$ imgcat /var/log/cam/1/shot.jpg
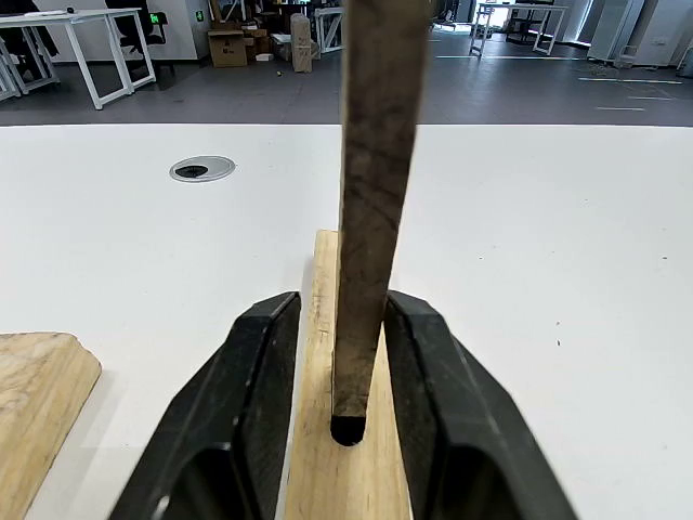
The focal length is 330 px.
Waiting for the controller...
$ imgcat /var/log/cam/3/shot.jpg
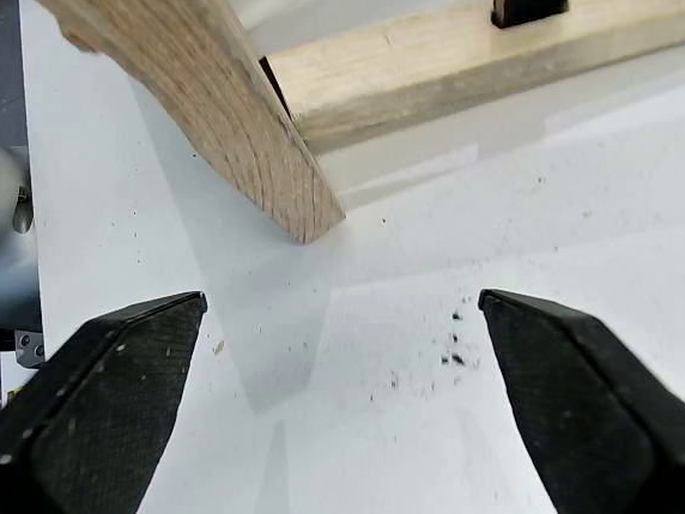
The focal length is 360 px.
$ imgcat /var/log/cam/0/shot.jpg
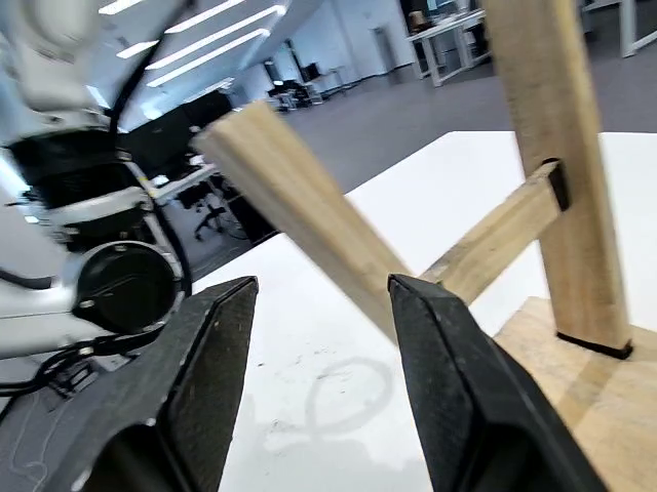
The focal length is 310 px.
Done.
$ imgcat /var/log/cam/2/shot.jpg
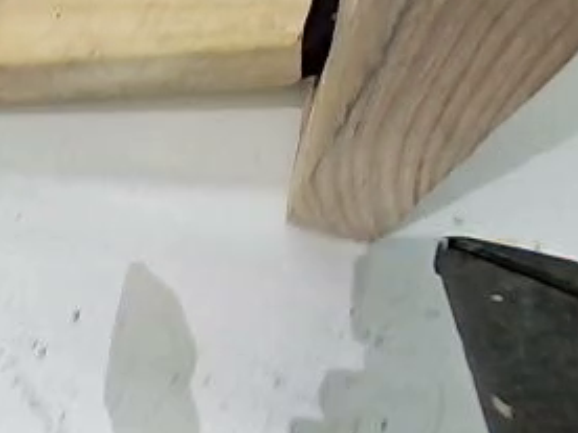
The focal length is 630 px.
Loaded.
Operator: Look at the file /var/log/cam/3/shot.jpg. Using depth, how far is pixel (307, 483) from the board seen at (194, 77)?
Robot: 13.9 centimeters.
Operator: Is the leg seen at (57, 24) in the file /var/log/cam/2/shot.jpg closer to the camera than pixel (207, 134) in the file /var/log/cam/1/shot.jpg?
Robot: Yep.
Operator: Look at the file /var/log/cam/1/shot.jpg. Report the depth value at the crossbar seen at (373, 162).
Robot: 6.0 centimeters.
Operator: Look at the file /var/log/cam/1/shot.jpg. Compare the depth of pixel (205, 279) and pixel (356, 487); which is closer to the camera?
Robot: Pixel (356, 487).
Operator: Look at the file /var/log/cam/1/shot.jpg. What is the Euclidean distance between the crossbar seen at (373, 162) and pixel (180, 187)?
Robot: 29.0 centimeters.
